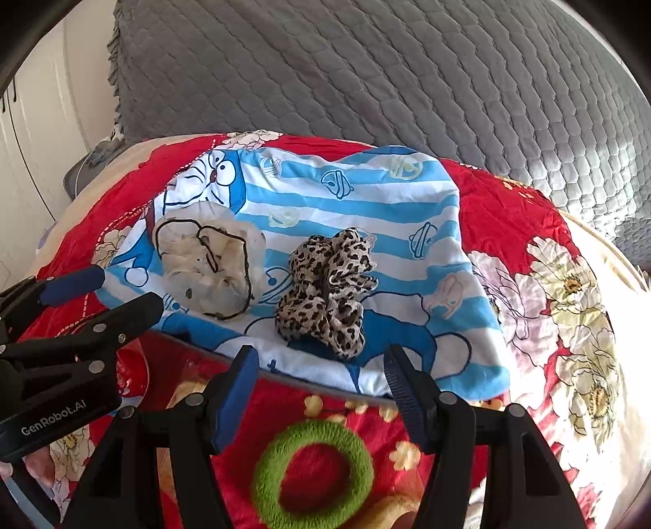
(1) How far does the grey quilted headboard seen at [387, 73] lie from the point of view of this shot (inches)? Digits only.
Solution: 12.7
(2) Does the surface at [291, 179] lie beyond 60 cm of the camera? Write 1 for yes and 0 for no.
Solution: 0
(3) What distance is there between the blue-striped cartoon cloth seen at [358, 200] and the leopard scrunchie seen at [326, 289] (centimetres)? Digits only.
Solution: 13.3
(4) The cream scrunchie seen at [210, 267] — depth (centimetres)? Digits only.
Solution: 19.0
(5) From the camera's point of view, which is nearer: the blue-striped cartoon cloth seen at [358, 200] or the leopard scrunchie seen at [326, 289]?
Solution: leopard scrunchie
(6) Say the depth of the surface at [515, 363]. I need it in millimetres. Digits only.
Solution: 153
